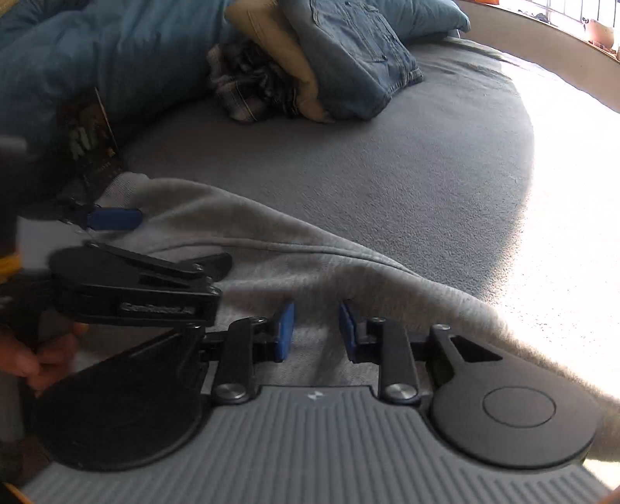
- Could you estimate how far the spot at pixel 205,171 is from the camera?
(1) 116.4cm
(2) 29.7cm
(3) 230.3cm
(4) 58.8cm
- 2
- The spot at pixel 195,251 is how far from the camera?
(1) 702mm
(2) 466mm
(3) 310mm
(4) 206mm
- 4
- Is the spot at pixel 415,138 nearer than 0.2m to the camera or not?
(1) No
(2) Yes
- 1
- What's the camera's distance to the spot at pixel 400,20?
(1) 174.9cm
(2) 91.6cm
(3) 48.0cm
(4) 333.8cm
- 3
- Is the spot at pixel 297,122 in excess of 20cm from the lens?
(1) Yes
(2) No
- 1
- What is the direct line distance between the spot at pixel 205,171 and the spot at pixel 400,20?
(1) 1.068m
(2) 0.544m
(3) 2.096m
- 2
